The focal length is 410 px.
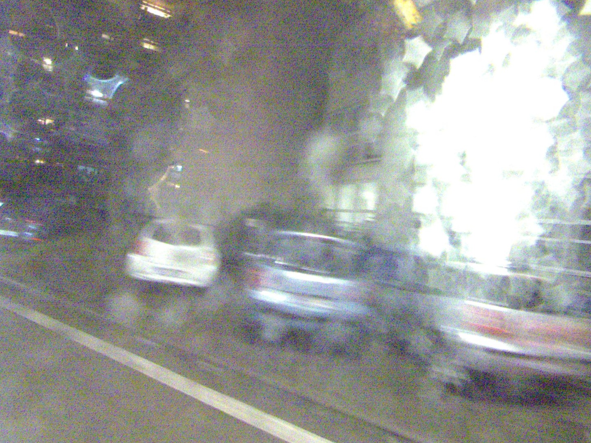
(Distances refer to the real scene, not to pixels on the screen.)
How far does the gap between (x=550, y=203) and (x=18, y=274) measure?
15.9m

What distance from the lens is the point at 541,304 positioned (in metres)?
4.53

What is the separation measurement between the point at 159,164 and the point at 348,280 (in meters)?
24.0

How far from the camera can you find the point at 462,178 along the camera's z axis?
1562cm

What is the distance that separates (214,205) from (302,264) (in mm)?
16876

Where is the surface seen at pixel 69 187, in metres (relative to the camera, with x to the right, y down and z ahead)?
(-23.47, -3.31, 44.91)

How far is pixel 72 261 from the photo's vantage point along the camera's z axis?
8023 millimetres

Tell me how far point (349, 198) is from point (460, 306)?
61.9 feet

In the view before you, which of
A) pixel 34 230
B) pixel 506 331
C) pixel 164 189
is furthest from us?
pixel 164 189

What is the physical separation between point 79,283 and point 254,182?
1521 centimetres

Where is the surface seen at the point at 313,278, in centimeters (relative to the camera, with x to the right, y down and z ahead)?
(24, 70, 518)

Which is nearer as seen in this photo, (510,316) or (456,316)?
(510,316)

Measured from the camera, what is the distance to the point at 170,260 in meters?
8.31

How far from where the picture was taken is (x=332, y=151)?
860 inches

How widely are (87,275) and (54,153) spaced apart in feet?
75.7

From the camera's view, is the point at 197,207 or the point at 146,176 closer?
the point at 197,207

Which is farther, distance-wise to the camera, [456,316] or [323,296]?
[323,296]

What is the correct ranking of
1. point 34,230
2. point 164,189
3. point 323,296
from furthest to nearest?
point 164,189, point 34,230, point 323,296

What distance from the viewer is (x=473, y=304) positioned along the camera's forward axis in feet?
14.1

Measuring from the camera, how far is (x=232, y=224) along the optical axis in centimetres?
1624

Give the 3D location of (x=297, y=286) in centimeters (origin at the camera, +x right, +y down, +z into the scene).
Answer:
(3, 80, 517)

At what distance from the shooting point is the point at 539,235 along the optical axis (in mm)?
12601

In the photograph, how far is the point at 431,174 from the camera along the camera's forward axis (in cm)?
1719
